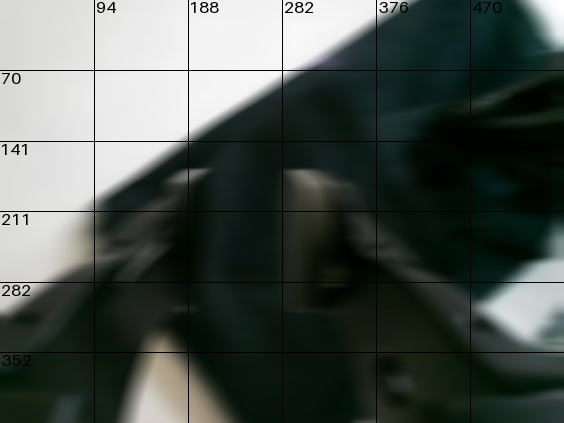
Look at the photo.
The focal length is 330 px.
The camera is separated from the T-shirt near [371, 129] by 27 centimeters.
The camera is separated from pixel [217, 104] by 25 centimeters.
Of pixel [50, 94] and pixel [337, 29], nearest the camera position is pixel [50, 94].
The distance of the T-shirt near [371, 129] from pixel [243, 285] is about 16 centimeters.
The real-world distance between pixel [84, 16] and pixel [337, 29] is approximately 21 centimeters.
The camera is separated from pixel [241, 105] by 25 centimeters.
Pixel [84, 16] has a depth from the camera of 24 centimeters.
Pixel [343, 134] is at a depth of 27 centimeters.
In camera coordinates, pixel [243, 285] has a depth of 22 centimeters.
